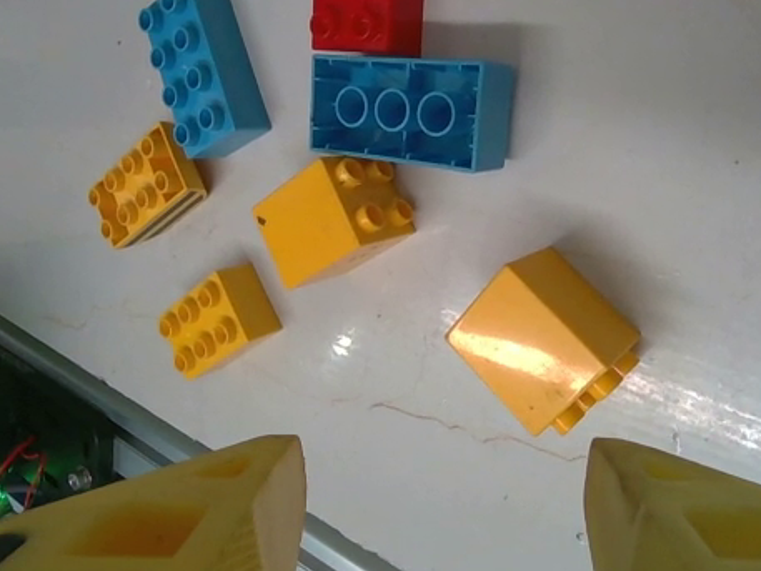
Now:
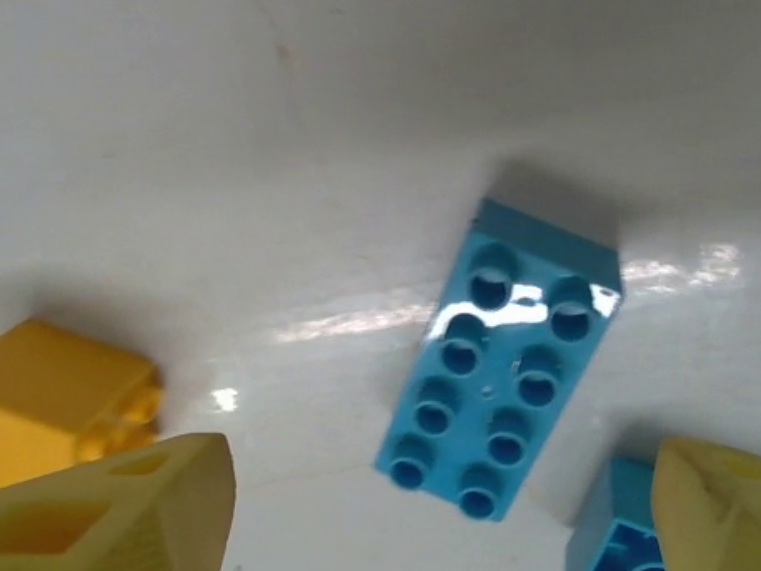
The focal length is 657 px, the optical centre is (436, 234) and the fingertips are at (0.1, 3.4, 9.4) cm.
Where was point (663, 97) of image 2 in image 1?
out of view
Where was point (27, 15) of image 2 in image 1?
[744, 26]
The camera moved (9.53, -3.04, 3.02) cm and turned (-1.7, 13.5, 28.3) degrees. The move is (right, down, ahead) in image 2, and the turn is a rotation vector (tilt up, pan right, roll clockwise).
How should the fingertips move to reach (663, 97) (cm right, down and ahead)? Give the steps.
In image 1: out of view, so can't triangulate
Estimated depth ≈ 12.4 cm
Right of the camera = (x - centre x) * depth / focal length = (663 - 436) * 12.4 / 657 = 4.3 cm
Down from the camera = (y - centre y) * depth / focal length = (97 - 234) * 12.4 / 657 = -2.6 cm
Offset = (right, down, depth) - fingertips = (4.3, -2.6, 12.4) - (0.1, 3.4, 9.4) = (4.2, -6.0, 3.0) cm
Would the fingertips close on that exact spot? no
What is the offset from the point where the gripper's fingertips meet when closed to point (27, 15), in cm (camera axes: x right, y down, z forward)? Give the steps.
In image 1: (744, 26)
Lens distortion: small
Corrected for the turn = (744, 26) rotated by (1.7, -13.5, -28.3) degrees = (450, -62)
Parallax in x = 450 - 27 = 423 px
Pixels from centre = 450 - 436 = 14 px
Depth = (focal length * move right - pixels from centre * move ahead) / parallax = (657 * 9.53 - 14 * 3.02) / 423 = (6261.21 - 42.28) / 423 = 6218.93 / 423 = 14.7 cm
Right of the camera ≈ -9.3 cm
Down from the camera ≈ -5.0 cm
Offset = (right, down, depth) - fingertips = (-9.3, -5.0, 14.7) - (0.1, 3.4, 9.4) = (-9.4, -8.4, 5.3) cm
Would the fingertips close on that exact spot? no
